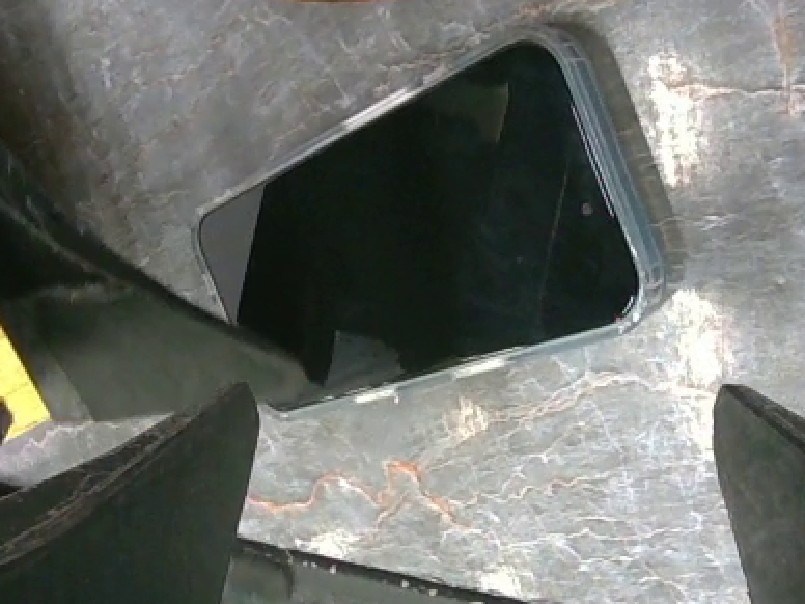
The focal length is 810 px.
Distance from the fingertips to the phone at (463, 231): 6.8 centimeters.
